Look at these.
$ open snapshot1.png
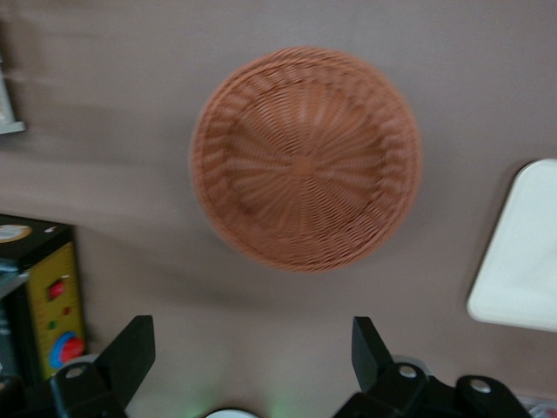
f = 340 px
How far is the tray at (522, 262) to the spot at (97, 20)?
69.4 centimetres
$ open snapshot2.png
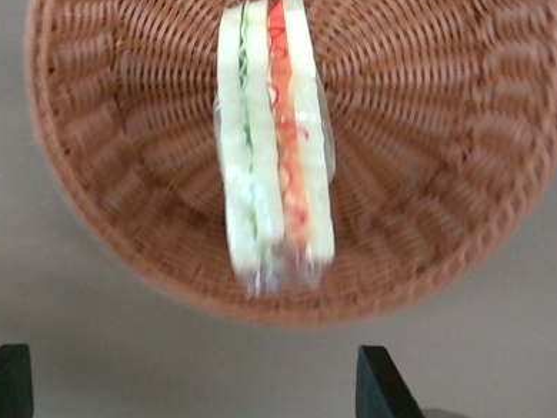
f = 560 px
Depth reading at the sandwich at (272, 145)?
25.9 centimetres
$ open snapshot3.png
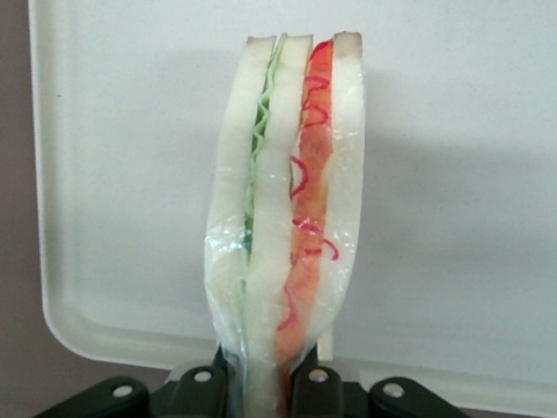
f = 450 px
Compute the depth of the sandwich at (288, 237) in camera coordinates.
12.4 centimetres
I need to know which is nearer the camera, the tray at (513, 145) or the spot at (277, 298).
The spot at (277, 298)
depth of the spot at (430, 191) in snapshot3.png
24.8 centimetres
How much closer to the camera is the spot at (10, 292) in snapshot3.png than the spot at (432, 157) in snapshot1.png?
16.7 centimetres
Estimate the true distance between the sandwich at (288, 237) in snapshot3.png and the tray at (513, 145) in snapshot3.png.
17.3 centimetres
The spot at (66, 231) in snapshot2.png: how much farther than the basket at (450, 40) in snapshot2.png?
6.5 centimetres
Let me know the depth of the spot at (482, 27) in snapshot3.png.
21.7 centimetres
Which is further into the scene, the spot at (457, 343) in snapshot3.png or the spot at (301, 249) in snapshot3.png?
The spot at (457, 343) in snapshot3.png
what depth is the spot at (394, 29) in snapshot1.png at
41.2 centimetres
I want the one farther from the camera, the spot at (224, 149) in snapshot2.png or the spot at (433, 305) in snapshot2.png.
The spot at (433, 305) in snapshot2.png
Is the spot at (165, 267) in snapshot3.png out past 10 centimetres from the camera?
Yes
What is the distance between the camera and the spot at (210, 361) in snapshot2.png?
42.8 centimetres
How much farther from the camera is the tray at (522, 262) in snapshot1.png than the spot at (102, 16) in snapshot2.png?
20.0 centimetres
